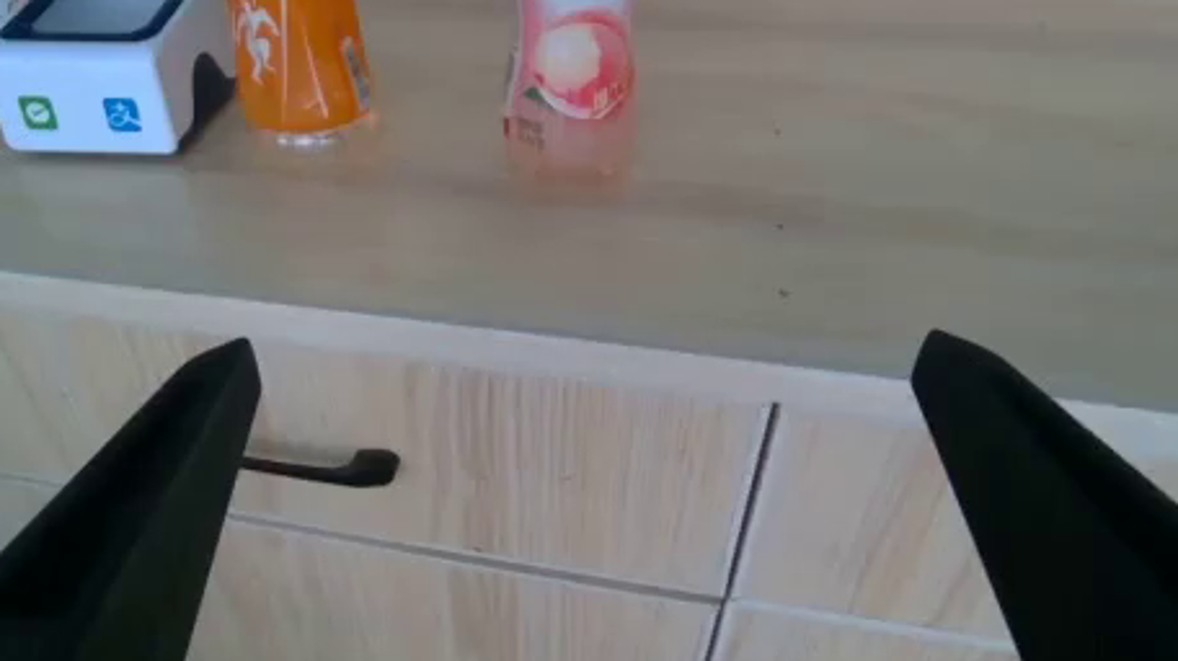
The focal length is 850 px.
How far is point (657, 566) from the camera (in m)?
0.428
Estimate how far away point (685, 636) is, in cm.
47.2
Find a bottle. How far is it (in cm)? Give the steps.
Pixel: (572, 76)
Endpoints: (511, 52), (630, 56)
Size in pixels = sqrt((630 - 511)^2 + (56 - 52)^2) = 119 px
Actual size: about 5.3 cm
Distance from the camera = focal length * actual size / size in pixels = 850 * 5.3 / 119 = 37.9 cm
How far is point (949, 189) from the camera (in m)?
0.417
